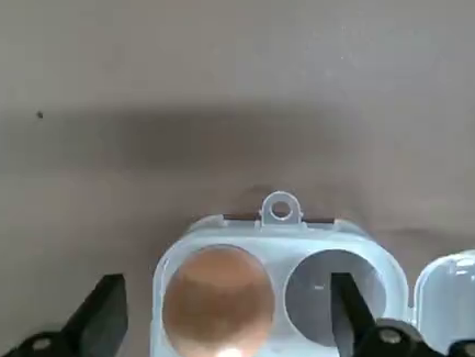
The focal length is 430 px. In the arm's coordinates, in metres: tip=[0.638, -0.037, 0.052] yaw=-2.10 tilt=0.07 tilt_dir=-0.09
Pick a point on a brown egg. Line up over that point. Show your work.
Brown egg: at (222, 292)
Where the gripper would land: (232, 279)
Offset right in the picture ≈ -0.003 m
Offset up in the picture ≈ -0.004 m
Picture right, in the arm's axes = (cos(yaw), sin(yaw)) = (cos(-2.10), sin(-2.10)) = (-0.505, -0.863)
Picture up, in the arm's axes = (-sin(yaw), cos(yaw)) = (0.863, -0.505)
Move = offset right × picture right + offset up × picture up = -0.003 × (-0.505, -0.863) + (-0.004) × (0.863, -0.505) = (-0.002, 0.005) m
Goal = tip + move = (0.638, -0.037) + (-0.002, 0.005) = (0.636, -0.032) m
Distance to move = √((-0.002)² + 0.005²) = 0.005 m
Lined up before moving (within 0.02 m)? 0.005 < 0.02, so yes
